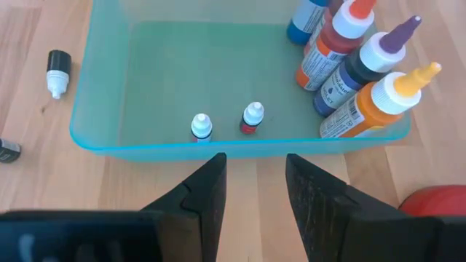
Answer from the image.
To slide the tiny dark bottle at (10, 148) away from the white cap at (201, 124), which way do I push it, left or right, from the camera's view? Answer: Left
If you cut the picture in two and binned the half without the tiny dark bottle at (10, 148), which half, right or left, did you bin? Answer: Right
